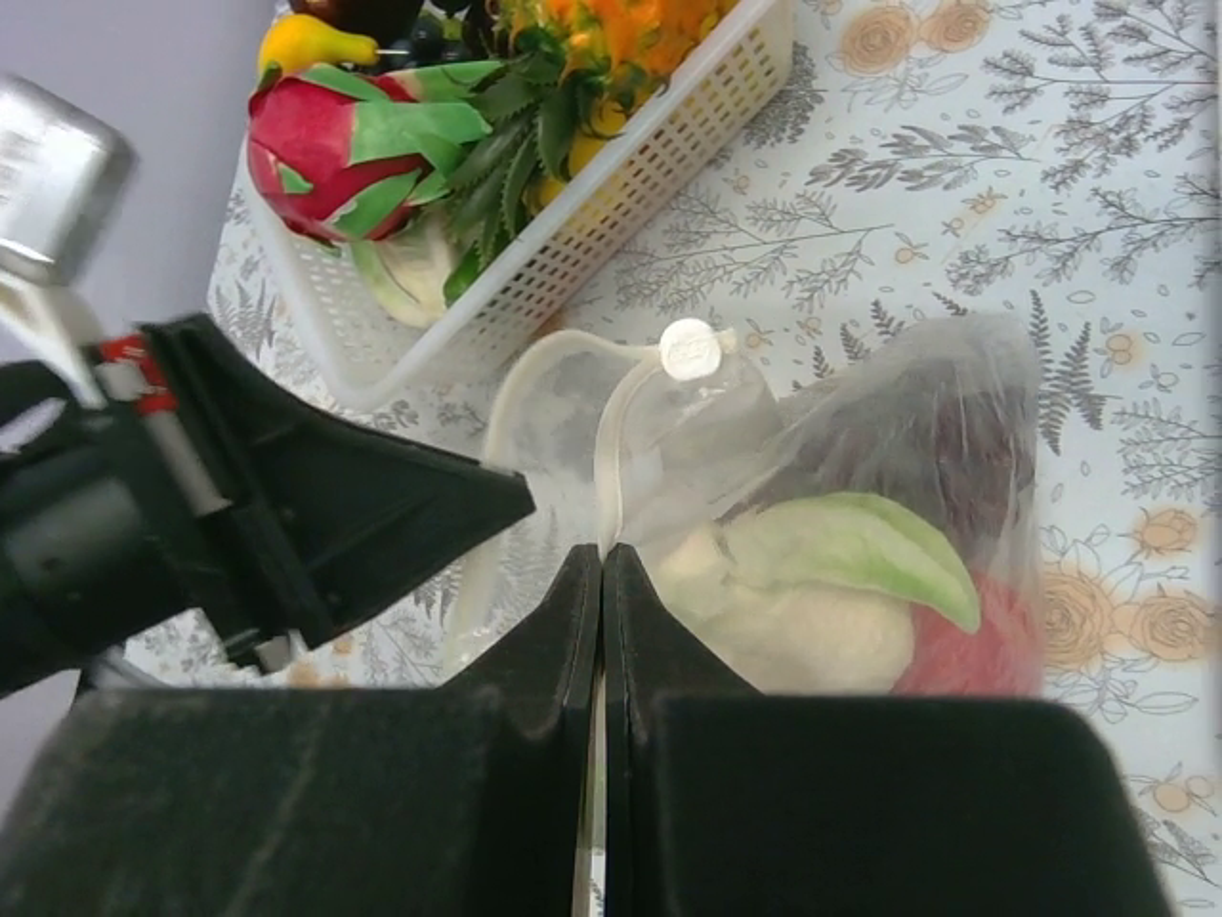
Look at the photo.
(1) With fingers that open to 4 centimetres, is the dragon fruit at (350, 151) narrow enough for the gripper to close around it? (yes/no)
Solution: no
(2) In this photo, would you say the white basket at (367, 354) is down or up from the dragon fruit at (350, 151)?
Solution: down
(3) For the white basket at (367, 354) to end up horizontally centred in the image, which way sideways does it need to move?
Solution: right
